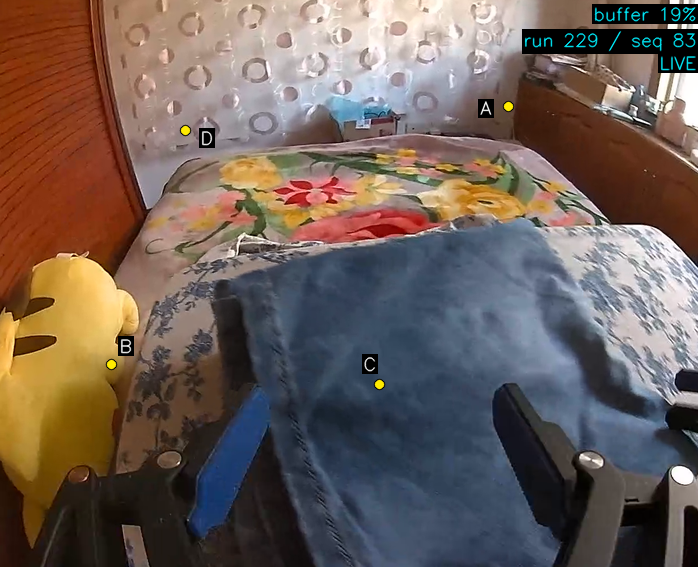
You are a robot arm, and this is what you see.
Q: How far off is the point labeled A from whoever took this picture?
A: 1.819 m.
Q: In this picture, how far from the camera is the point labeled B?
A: 0.423 m.
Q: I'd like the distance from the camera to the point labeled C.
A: 0.169 m.
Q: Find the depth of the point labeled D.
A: 1.673 m.
